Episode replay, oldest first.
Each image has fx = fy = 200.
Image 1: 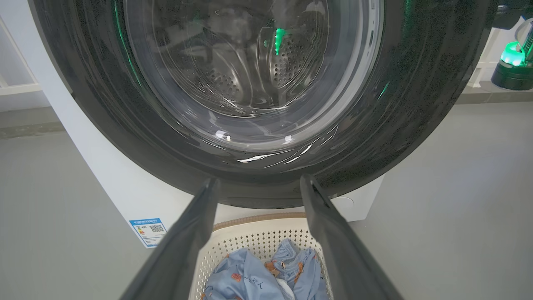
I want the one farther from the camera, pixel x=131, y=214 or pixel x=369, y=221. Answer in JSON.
{"result": "pixel x=369, y=221"}
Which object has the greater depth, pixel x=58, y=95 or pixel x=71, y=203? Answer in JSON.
{"result": "pixel x=71, y=203"}
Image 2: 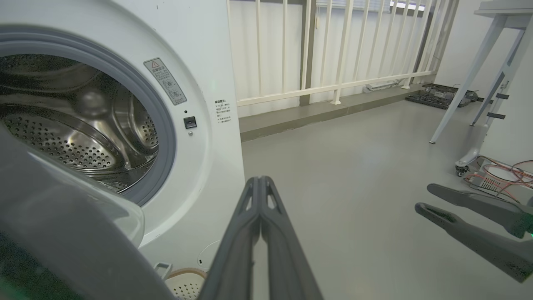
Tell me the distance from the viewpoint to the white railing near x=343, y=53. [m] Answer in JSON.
{"result_m": 1.546}
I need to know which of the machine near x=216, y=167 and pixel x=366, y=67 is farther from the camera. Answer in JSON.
{"result": "pixel x=366, y=67"}
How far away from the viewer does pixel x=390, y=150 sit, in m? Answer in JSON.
{"result_m": 1.163}
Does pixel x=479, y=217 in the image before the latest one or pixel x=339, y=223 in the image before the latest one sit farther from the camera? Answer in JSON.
{"result": "pixel x=479, y=217 in the image before the latest one"}
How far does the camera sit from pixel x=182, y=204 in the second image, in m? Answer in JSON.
{"result_m": 0.448}
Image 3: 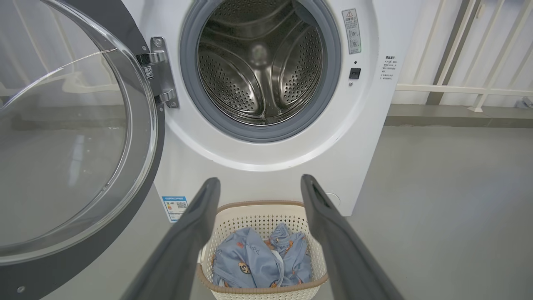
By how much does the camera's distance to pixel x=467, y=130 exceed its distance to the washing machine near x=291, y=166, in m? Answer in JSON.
{"result_m": 0.706}
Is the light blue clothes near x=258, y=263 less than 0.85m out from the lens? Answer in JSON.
{"result": true}
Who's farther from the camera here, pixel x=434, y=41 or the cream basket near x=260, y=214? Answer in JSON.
{"result": "pixel x=434, y=41"}
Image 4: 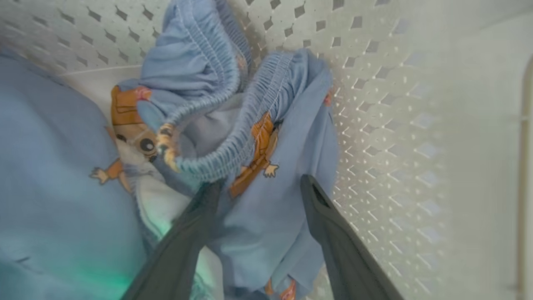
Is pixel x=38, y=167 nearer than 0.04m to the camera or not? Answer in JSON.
{"result": false}
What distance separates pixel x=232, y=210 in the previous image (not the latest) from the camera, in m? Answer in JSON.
{"result_m": 0.545}
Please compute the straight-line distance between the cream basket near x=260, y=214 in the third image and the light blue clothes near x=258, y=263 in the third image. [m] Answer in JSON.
{"result_m": 0.126}
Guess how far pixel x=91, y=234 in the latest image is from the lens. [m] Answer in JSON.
{"result_m": 0.076}
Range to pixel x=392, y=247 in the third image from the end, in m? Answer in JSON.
{"result_m": 0.632}
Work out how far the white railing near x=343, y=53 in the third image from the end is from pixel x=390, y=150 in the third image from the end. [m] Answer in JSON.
{"result_m": 0.836}
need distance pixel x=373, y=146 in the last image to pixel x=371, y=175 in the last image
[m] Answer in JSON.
{"result_m": 0.025}
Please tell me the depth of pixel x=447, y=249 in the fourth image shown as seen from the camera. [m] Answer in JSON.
{"result_m": 0.198}
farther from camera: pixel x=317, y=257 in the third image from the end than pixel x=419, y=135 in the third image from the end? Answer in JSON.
{"result": false}
